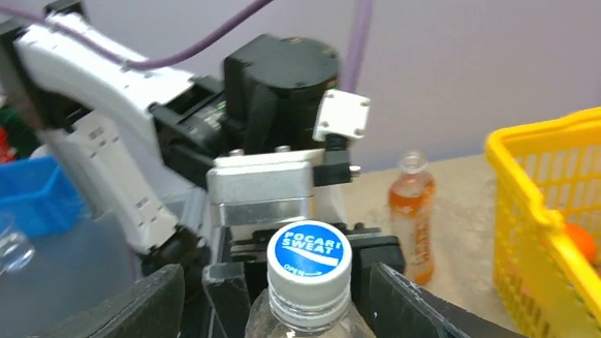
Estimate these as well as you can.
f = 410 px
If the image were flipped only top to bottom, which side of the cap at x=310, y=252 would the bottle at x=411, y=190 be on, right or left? right
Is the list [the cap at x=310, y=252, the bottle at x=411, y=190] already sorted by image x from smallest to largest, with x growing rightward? yes
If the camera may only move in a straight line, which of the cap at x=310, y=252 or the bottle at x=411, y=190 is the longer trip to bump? the bottle
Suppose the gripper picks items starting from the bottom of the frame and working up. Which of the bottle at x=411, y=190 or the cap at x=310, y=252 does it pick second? the bottle
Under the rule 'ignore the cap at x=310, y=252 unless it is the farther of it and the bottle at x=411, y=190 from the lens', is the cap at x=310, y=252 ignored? yes
